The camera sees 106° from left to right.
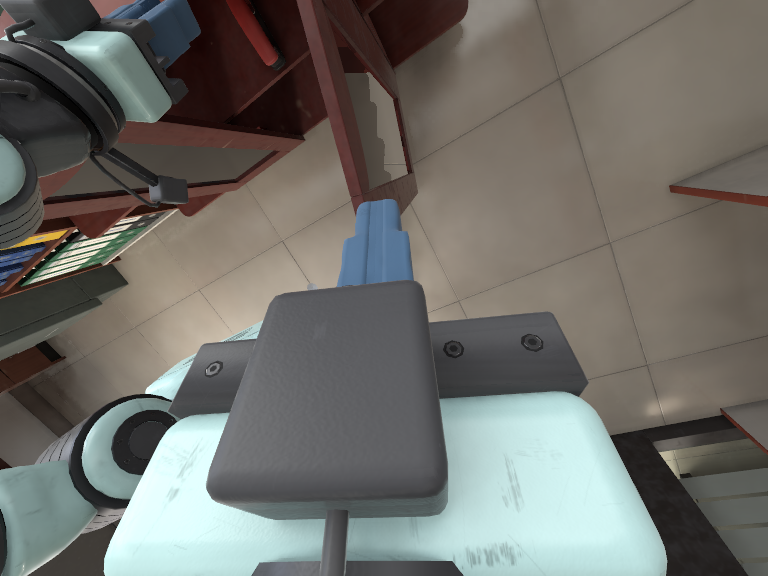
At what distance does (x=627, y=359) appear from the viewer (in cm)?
127.3

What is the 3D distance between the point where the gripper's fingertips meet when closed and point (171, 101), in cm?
22.6

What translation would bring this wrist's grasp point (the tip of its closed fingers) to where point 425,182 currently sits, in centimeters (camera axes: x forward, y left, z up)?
(98.4, -16.3, 37.7)

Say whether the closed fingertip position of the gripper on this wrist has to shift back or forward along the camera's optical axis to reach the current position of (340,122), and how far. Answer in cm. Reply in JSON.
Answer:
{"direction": "forward", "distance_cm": 20.9}

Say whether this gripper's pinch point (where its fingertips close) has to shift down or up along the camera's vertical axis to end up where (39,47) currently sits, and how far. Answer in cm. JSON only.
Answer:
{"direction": "up", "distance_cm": 11.5}

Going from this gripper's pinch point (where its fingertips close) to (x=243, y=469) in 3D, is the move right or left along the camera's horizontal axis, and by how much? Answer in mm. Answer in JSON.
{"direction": "left", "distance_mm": 16}

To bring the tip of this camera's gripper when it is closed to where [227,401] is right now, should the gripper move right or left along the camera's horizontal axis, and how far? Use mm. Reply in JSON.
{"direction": "left", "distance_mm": 35}

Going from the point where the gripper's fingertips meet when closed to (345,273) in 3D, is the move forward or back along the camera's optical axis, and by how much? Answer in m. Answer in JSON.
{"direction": "back", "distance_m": 0.046}

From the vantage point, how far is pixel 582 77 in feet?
3.045

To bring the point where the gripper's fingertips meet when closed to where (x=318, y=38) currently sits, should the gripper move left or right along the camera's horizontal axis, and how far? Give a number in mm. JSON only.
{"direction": "left", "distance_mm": 73}

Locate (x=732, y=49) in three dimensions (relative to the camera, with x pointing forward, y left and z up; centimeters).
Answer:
(84.3, -100.4, 68.7)

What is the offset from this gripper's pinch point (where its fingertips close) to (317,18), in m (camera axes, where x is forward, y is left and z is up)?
(0.173, 0.073, 0.268)

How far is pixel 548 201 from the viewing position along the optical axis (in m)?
1.086

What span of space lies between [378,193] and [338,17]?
0.792 ft

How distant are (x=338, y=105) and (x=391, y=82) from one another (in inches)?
24.05

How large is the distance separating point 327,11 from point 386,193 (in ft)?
0.847

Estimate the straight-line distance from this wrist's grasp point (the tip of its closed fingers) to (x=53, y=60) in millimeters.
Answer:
235

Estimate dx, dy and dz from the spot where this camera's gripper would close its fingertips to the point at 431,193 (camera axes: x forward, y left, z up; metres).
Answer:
(0.996, -0.188, 0.338)

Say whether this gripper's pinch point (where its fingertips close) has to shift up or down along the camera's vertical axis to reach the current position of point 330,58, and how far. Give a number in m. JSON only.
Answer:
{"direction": "up", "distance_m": 0.241}

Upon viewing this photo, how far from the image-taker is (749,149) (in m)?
0.923
